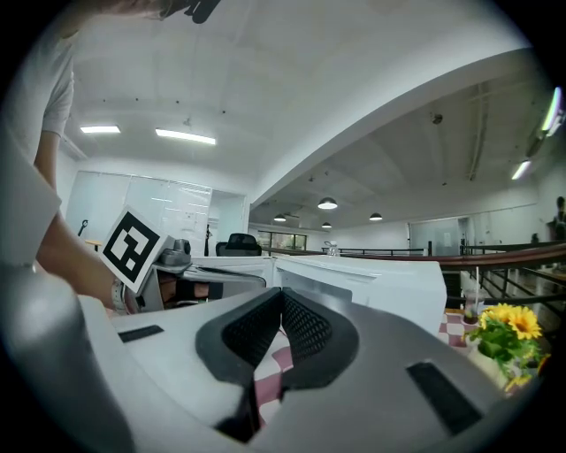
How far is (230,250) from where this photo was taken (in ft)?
4.295

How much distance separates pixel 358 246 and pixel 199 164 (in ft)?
23.070

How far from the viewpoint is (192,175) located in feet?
9.611

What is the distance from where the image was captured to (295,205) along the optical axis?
6.194 meters

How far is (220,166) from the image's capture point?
3275mm

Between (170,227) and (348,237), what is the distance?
276.64 inches

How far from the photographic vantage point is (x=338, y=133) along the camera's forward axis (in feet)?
3.696

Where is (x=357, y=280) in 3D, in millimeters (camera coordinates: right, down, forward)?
(124, 92, 201)

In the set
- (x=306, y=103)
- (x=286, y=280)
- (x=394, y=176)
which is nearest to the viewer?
(x=286, y=280)

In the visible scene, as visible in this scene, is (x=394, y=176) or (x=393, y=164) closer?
(x=393, y=164)

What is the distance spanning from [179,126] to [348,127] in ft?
11.802

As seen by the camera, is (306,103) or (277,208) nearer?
(306,103)

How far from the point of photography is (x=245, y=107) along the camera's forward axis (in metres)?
2.164

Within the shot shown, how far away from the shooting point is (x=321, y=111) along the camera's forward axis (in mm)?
1397

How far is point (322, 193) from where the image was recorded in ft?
17.830

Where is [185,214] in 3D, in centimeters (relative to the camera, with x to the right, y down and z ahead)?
(-241.8, -26.9, 281.4)

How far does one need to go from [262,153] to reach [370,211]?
5209 mm

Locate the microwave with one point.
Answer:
[371, 279]
